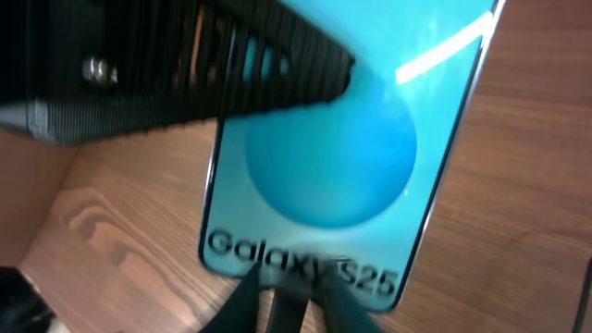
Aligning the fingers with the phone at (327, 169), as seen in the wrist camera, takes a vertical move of 0.031 m up.
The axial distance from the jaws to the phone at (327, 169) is 0.013 m.
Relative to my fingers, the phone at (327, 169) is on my right.
